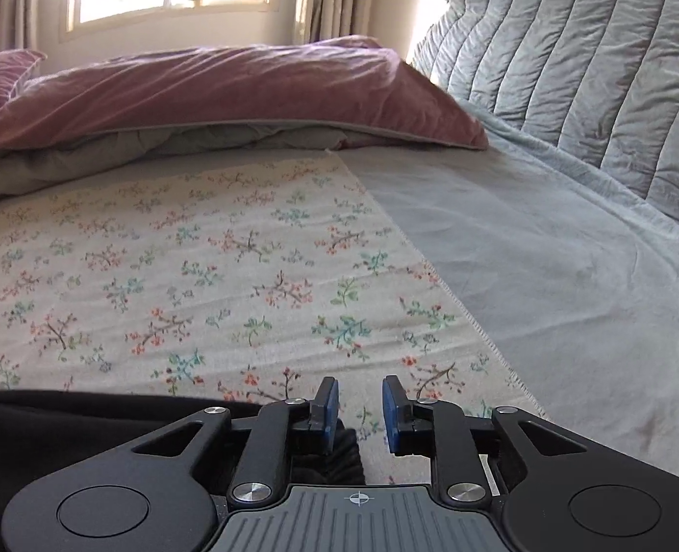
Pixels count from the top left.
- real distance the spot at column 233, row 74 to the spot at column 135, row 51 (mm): 1880
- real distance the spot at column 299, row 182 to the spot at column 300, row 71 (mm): 270
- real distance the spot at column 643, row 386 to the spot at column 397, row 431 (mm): 307
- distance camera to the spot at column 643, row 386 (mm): 240
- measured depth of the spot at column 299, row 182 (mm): 510
